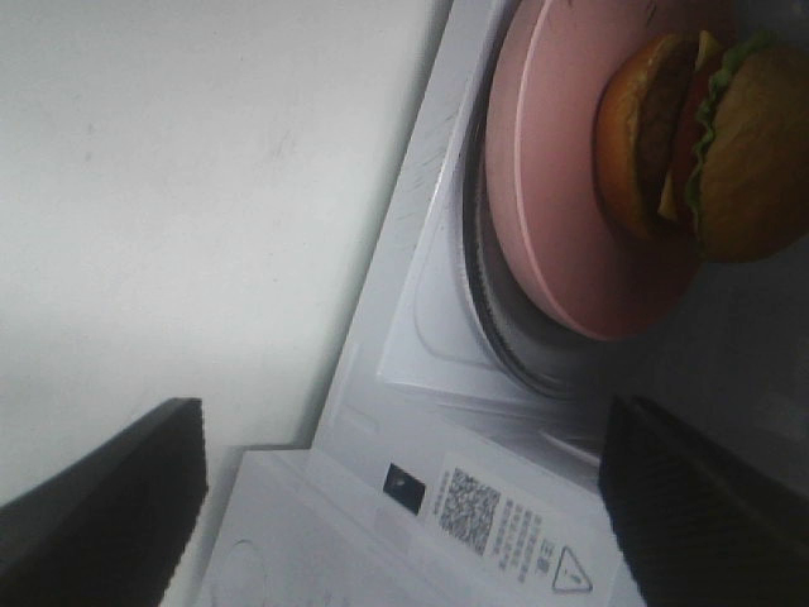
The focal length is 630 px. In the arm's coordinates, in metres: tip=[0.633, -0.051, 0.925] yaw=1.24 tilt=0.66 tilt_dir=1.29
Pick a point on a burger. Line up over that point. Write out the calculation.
Burger: at (703, 120)
Spot straight below the gripper: (126, 243)
Error right in the picture ≈ 0.224 m
Error up in the picture ≈ 0.044 m
Picture right, in the arm's axes = (cos(yaw), sin(yaw)) = (cos(1.24), sin(1.24)) = (0.325, 0.946)
Picture up, in the arm's axes = (-sin(yaw), cos(yaw)) = (-0.946, 0.325)
Move = error right × picture right + error up × picture up = 0.224 × (0.325, 0.946) + 0.044 × (-0.946, 0.325) = (0.031, 0.226) m
Target = tip + move = (0.633, -0.051) + (0.031, 0.226) = (0.664, 0.175) m
Length of the move = √(0.031² + 0.226²) = 0.228 m
Lined up before moving (within 0.02 m)? 0.228 ≥ 0.02, so no
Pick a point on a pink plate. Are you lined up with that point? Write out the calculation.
Pink plate: at (604, 283)
Spot straight below the gripper: (126, 243)
Error right in the picture ≈ 0.216 m
Error up in the picture ≈ -0.042 m
Picture right, in the arm's axes = (cos(yaw), sin(yaw)) = (cos(1.24), sin(1.24)) = (0.325, 0.946)
Picture up, in the arm's axes = (-sin(yaw), cos(yaw)) = (-0.946, 0.325)
Move = error right × picture right + error up × picture up = 0.216 × (0.325, 0.946) + (-0.042) × (-0.946, 0.325) = (0.110, 0.191) m
Target = tip + move = (0.633, -0.051) + (0.110, 0.191) = (0.743, 0.140) m
Length of the move = √(0.110² + 0.191²) = 0.220 m
Lined up (within 0.02 m)? 0.220 ≥ 0.02, so no
